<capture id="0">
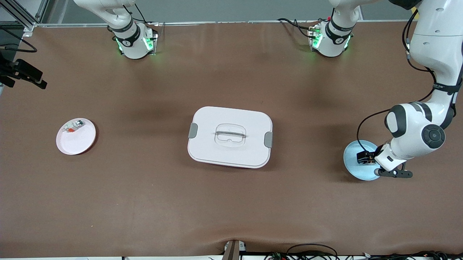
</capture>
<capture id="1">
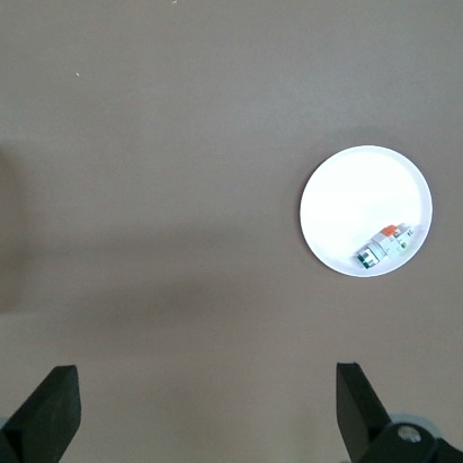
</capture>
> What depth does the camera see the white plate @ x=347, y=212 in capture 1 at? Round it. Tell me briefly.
Roughly 24 in from the viewpoint.
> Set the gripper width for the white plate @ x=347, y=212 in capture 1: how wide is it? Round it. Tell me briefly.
Maybe 7 in.
